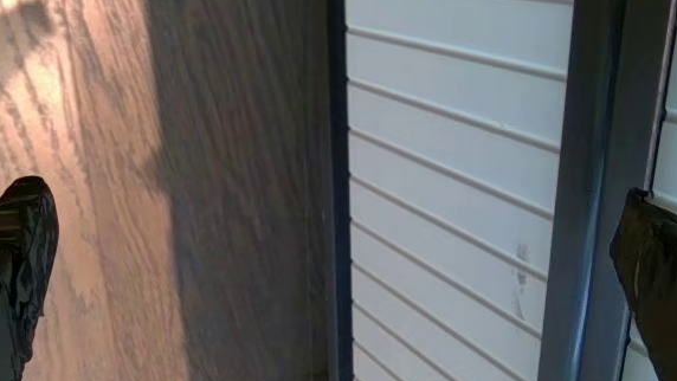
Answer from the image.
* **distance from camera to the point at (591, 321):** 21.2 cm
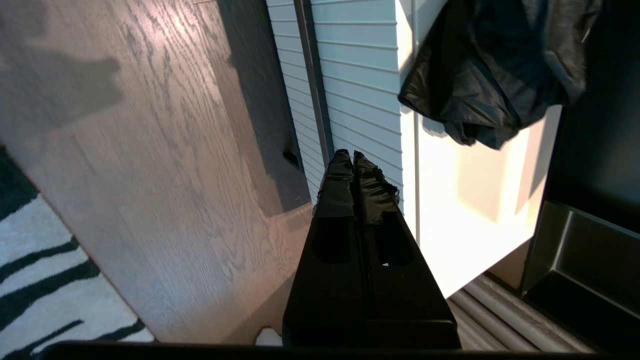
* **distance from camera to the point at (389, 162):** 37.3 cm
